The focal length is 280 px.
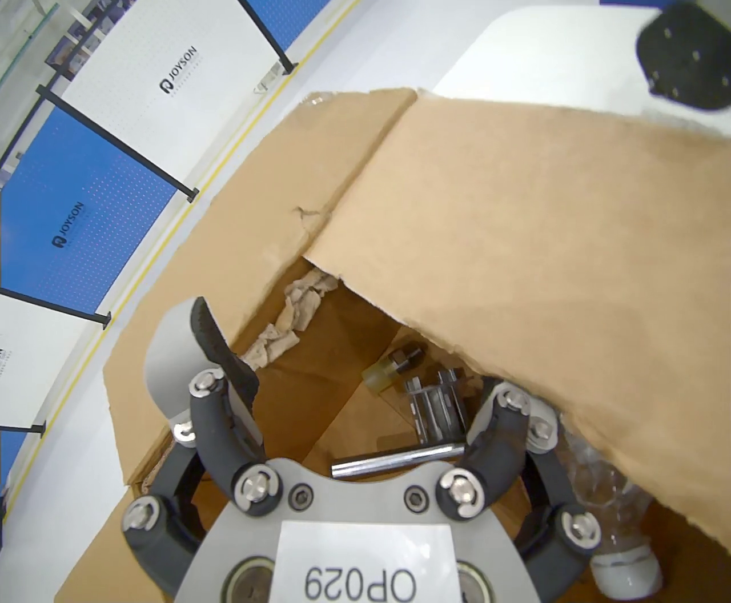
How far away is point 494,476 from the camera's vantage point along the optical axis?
0.207ft

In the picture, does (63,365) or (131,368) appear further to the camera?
(63,365)

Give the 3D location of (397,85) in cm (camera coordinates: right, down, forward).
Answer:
(25.2, -130.7, 154.6)

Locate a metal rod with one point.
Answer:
[397, 460]

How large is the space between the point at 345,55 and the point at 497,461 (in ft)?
9.163

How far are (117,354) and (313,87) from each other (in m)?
2.544

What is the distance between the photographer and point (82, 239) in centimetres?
205.1

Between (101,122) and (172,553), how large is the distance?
2.823 metres

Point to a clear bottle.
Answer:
[611, 508]

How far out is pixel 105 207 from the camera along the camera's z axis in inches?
80.82

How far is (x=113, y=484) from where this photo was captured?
154.8 cm

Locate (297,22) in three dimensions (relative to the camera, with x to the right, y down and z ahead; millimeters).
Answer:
(-498, -2479, 2201)

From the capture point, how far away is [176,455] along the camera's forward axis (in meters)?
0.070

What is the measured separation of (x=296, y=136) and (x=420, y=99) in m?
0.094

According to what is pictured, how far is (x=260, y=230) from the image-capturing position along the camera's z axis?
0.605ft

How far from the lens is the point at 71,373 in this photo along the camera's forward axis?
2396mm

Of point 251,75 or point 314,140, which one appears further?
point 251,75

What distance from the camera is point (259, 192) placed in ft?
0.654

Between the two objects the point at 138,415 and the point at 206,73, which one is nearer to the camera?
the point at 138,415
